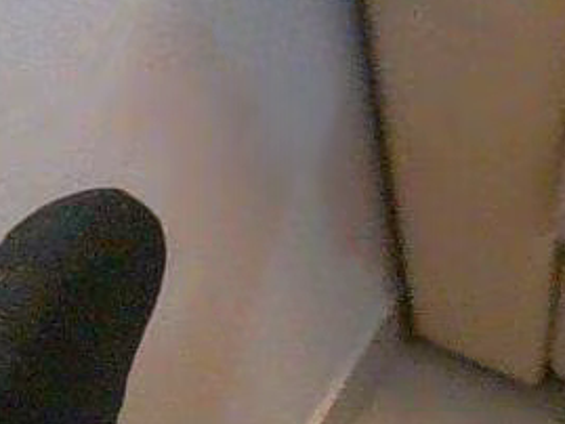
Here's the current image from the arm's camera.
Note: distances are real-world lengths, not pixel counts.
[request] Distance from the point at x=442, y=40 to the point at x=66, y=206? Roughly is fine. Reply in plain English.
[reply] The direct distance between the point at x=66, y=206 and the point at x=442, y=40 works out to 42 centimetres.
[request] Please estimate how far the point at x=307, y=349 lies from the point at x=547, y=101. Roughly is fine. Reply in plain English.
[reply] The segment joining the point at x=307, y=349 and the point at x=547, y=101 has a length of 31 centimetres.
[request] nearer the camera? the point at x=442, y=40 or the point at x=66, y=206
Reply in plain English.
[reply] From the camera's viewpoint, the closer of the point at x=442, y=40 and the point at x=66, y=206 is the point at x=66, y=206.
